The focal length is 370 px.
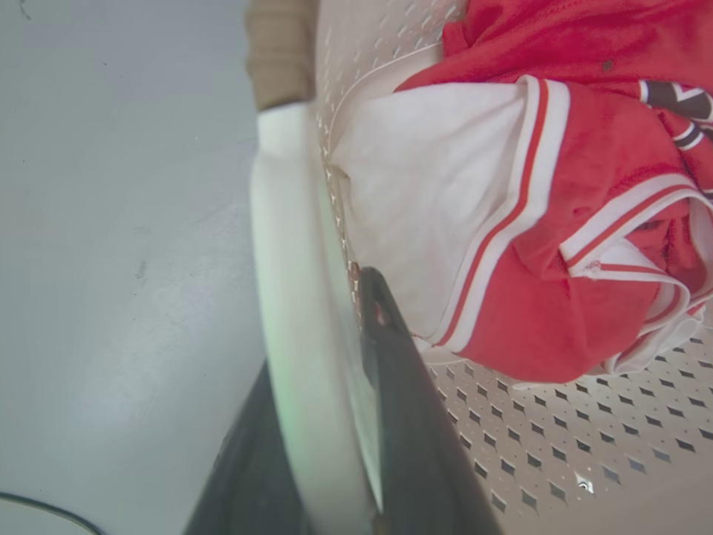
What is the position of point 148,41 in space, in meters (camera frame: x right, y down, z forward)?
(-0.213, -0.232, 0.355)

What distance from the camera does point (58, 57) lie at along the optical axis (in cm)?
34.8

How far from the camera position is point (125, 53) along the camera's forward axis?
356mm

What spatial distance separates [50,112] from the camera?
0.35 metres

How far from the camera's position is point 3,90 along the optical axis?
1.136ft

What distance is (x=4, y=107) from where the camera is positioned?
34.9 cm

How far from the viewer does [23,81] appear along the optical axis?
0.35 m

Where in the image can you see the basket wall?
[624,446]

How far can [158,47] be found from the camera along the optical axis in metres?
0.36

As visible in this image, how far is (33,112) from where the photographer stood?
352 millimetres

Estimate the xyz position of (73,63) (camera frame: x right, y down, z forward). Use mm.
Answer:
(-290, -209, 351)
